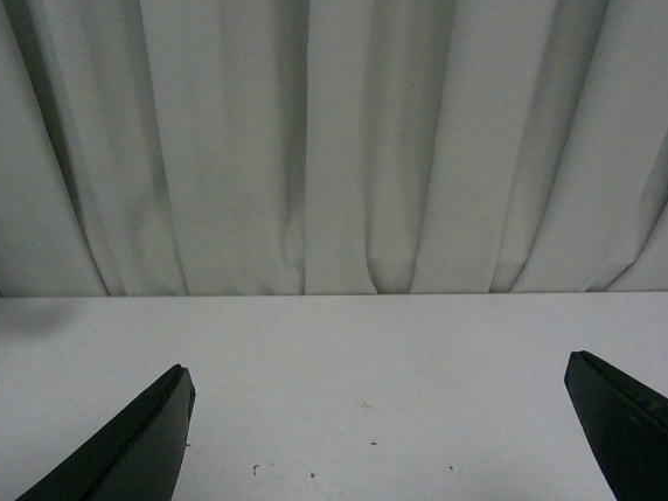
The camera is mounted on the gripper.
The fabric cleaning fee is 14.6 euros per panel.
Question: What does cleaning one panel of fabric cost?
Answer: 14.6 euros

Question: distance from camera to the curtain at (321, 130)? Report lengths in inches. Use a full sentence.
Answer: From the viewpoint of this photo, the curtain at (321, 130) is 17.2 inches away.

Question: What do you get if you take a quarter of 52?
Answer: It's 13

Question: Tell me the distance from the viewpoint to the point at (373, 263). Report lengths in inches. Use a full sentence.
Answer: The point at (373, 263) appears at a camera distance of 21.3 inches.

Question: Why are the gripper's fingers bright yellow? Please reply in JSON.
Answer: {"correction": "The gripper's fingers are not bright yellow; they look dark, nearly black."}

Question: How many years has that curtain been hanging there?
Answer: The photo gives no way to tell how old the curtain is or how long it has hung there.

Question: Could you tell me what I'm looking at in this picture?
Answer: It shows a pale, mostly empty surface with a few small dark marks, a pleated grey curtain behind it, and two dark gripper fingers at the lower edges.

Question: Find the depth of the point at (97, 436). Report lengths in inches. Use a full sentence.
Answer: The point at (97, 436) has a depth from the camera of 3.1 inches.

